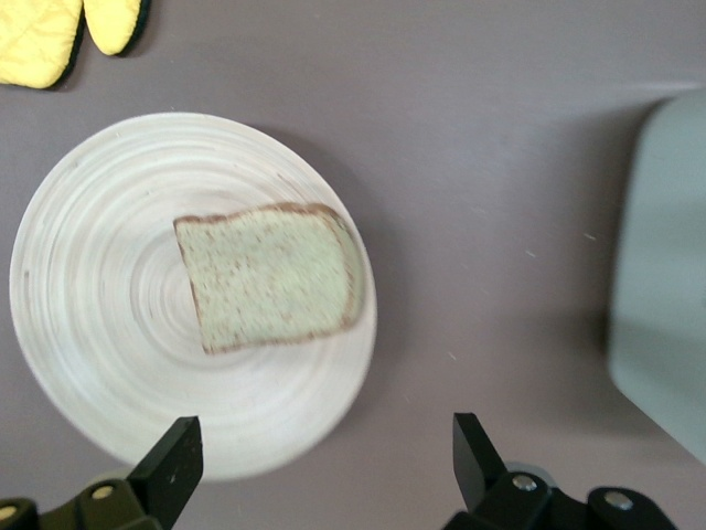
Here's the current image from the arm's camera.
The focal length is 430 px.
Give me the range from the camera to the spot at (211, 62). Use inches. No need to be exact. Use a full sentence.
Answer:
Relative to the camera, the spot at (211, 62) sits at a depth of 14 inches.
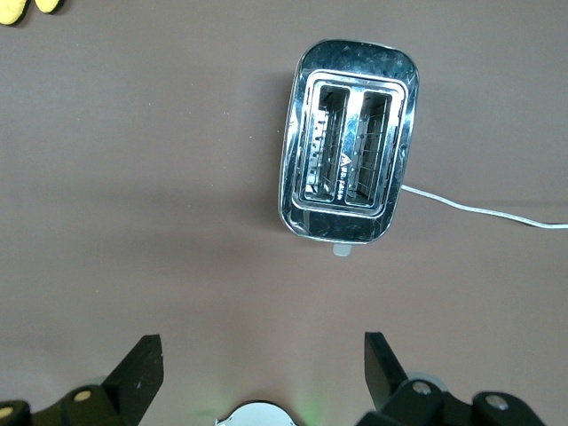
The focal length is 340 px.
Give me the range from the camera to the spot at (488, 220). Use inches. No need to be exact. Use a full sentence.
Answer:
Relative to the camera, the spot at (488, 220) sits at a depth of 25 inches.
